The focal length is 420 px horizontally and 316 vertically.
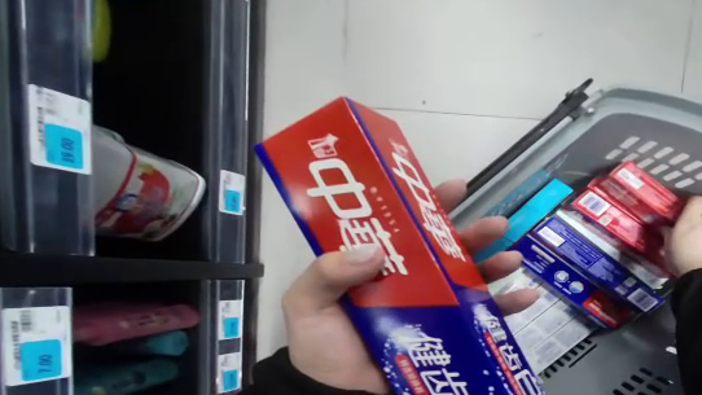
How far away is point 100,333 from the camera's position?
19.79 inches

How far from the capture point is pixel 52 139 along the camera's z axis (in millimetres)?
441

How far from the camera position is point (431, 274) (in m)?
0.151

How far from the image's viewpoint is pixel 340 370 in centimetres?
17.0

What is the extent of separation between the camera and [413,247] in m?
0.158

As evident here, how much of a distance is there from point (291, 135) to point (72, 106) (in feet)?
1.084

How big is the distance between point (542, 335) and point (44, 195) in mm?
600

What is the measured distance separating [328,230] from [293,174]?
33mm

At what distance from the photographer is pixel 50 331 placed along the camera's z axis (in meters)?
0.391

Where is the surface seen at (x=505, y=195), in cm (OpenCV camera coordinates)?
(13.4, -0.7, 36.8)

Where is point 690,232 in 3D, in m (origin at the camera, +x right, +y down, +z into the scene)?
(0.341, 0.033, 0.367)

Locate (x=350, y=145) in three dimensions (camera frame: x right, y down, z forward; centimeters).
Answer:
(0.1, -2.4, 17.7)

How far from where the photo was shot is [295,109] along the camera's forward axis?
851 millimetres

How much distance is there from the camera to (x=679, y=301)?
1.015 feet

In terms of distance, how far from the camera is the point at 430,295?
0.492 feet

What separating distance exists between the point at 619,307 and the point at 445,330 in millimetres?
529

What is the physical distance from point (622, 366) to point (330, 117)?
519mm
